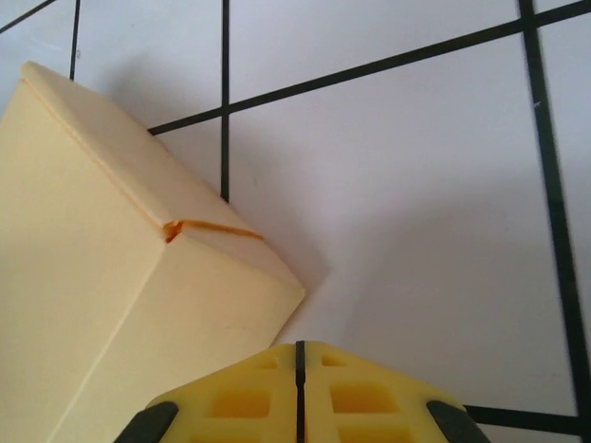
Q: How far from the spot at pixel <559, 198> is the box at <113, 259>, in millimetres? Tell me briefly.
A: distance from the box at <113, 259> to the spot at pixel <559, 198> is roughly 112mm
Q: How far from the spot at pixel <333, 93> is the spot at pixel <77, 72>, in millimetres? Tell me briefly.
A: distance from the spot at pixel <77, 72> to the spot at pixel <333, 93> is roughly 149mm
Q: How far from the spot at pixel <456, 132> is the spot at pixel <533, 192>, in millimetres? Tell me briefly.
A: distance from the spot at pixel <533, 192> to the spot at pixel <456, 132> is roughly 25mm
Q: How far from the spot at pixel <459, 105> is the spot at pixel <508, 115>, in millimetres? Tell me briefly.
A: distance from the spot at pixel <508, 115> to the spot at pixel <459, 105> is roughly 13mm
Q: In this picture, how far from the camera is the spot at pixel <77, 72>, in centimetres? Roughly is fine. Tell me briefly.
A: Seen from the camera, the spot at pixel <77, 72> lies at a depth of 19cm.
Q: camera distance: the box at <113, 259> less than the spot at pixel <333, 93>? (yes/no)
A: Yes
